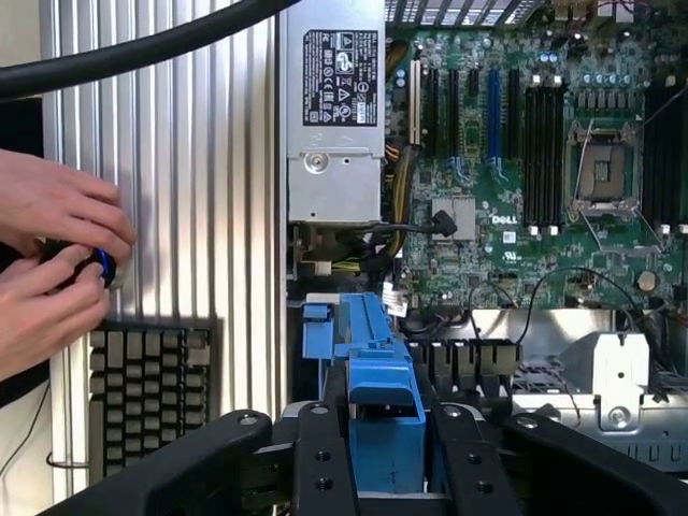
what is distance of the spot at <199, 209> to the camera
Its depth is about 18 inches.
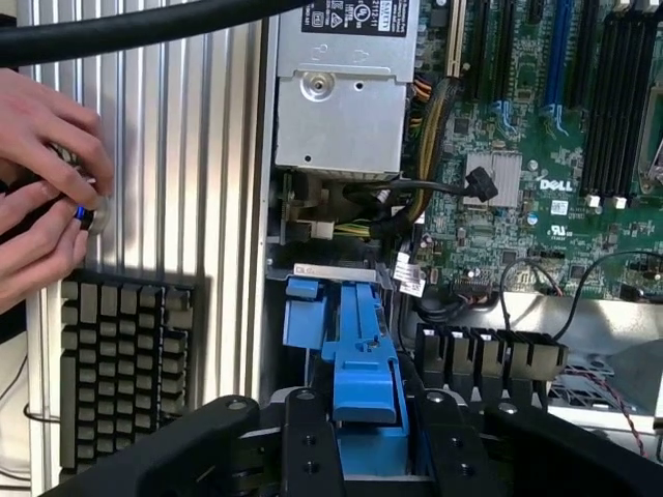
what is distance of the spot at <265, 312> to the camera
Its depth is about 9 inches.
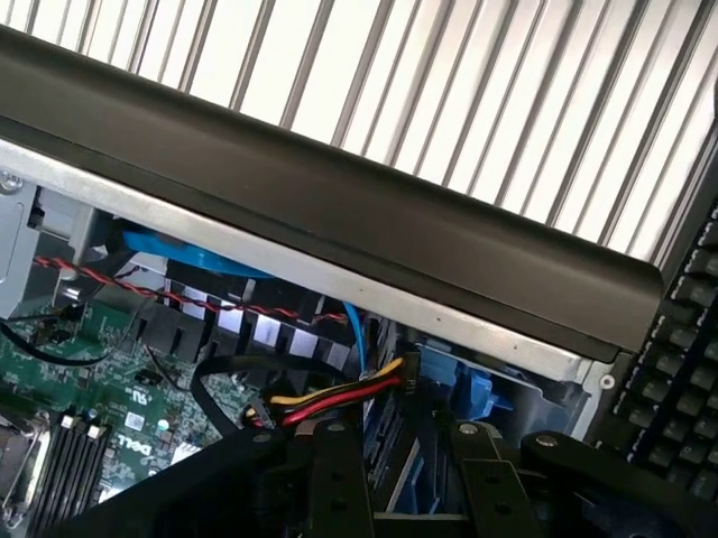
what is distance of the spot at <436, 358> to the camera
Its depth is about 7 inches.
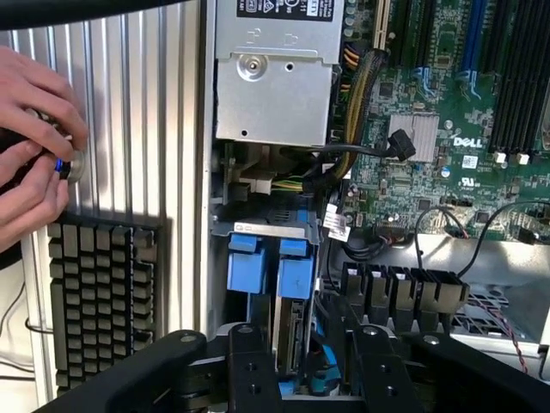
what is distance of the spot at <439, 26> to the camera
Its depth is about 12 inches.
